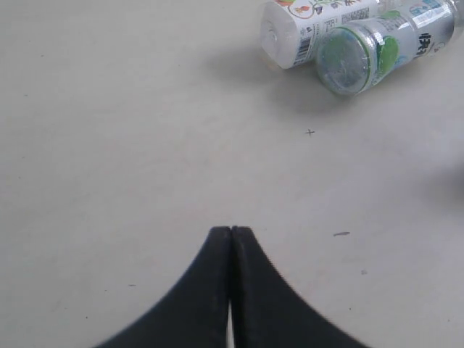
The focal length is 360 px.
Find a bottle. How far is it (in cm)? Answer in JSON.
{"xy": [361, 51], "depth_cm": 33.0}
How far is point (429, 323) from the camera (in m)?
0.249
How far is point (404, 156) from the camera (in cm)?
33.7
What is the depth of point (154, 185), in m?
0.299
